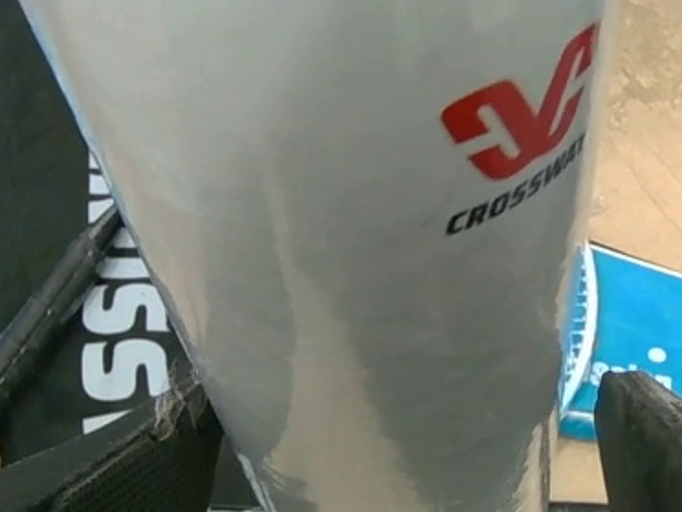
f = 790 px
Quick one: depth of the spot at pixel x=343, y=160? A rough figure will do. 7 cm
Quick one: depth of the spot at pixel x=316, y=410? A rough figure will do. 10 cm
Quick one: depth of the spot at pixel x=184, y=171? A rough figure will do. 8 cm
Quick one: depth of the spot at pixel x=521, y=186? A rough figure will do. 8 cm
